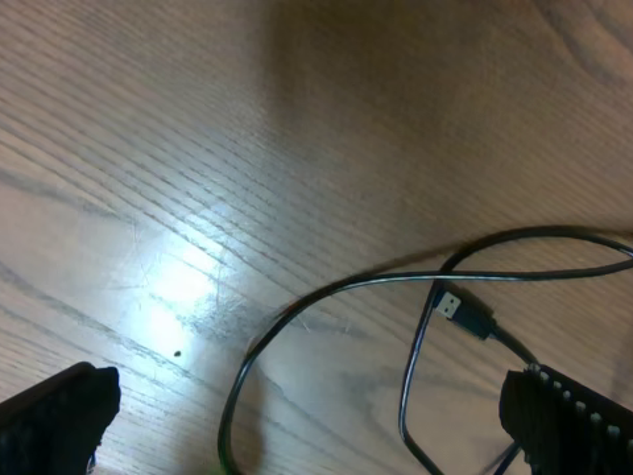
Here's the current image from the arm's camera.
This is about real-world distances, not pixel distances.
The straight-line distance between the spot at pixel column 460, row 100 and the spot at pixel column 499, row 432 is 21.4 cm.
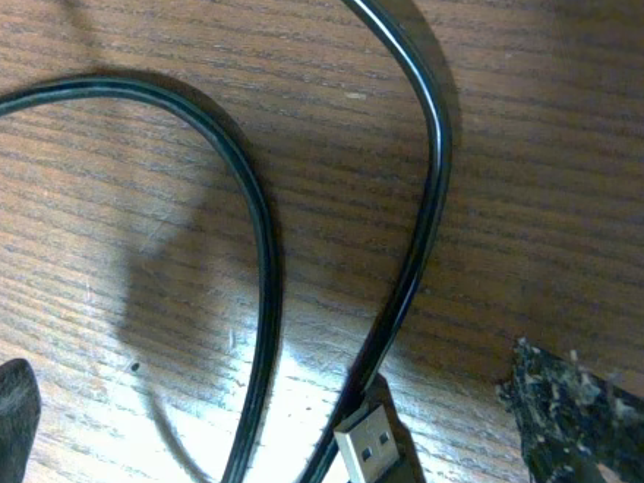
The straight-line distance between the spot at pixel column 407, row 212 and the spot at pixel column 334, row 417 is 4.8 cm.
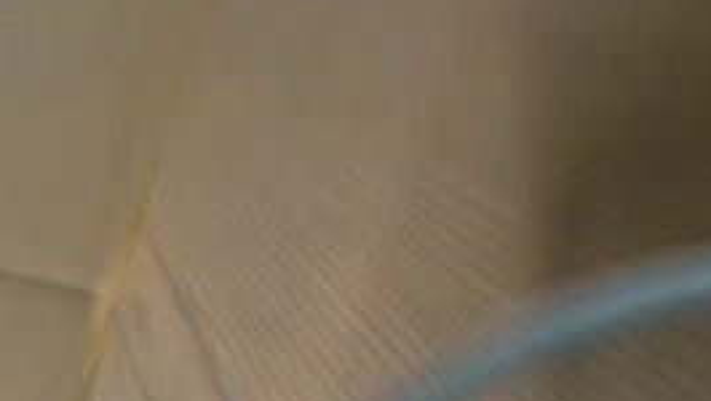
The straight-line distance between the spot at pixel column 482, row 81 and the spot at pixel column 105, row 153 is 41.4 cm.
